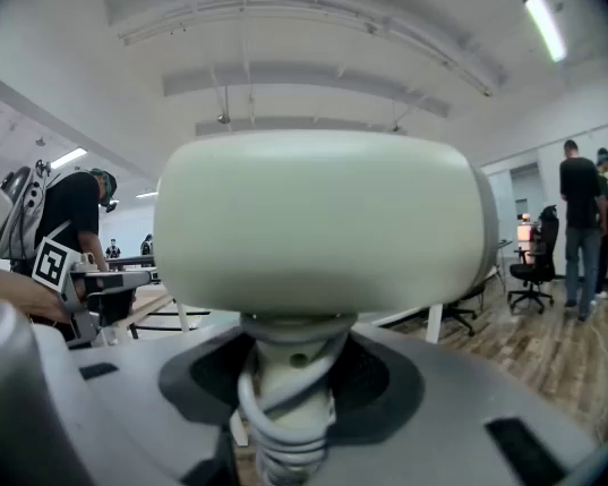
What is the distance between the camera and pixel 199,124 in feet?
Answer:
9.4 ft
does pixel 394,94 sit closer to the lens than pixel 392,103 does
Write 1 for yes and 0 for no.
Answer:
1
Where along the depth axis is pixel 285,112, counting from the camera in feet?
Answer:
10.3 ft
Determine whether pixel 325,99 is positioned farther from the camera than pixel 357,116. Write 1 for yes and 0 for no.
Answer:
0
